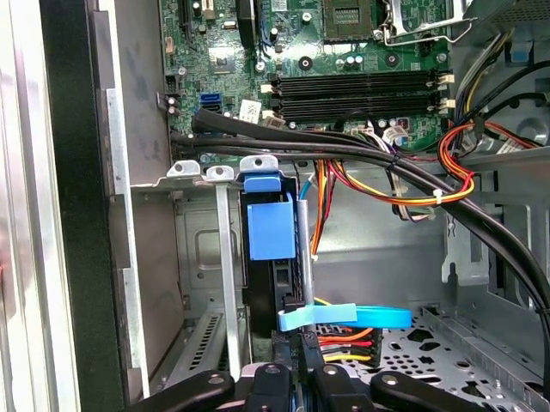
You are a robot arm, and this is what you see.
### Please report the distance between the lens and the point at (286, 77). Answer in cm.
about 28.6cm

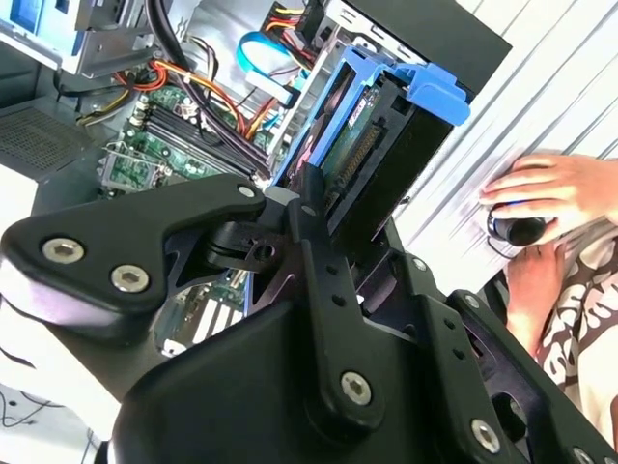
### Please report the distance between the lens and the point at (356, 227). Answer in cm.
about 13.6cm

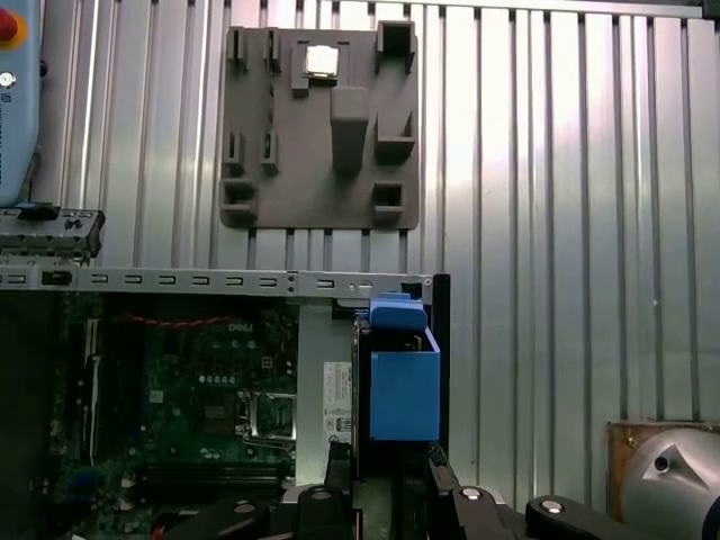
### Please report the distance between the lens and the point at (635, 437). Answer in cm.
about 45.1cm

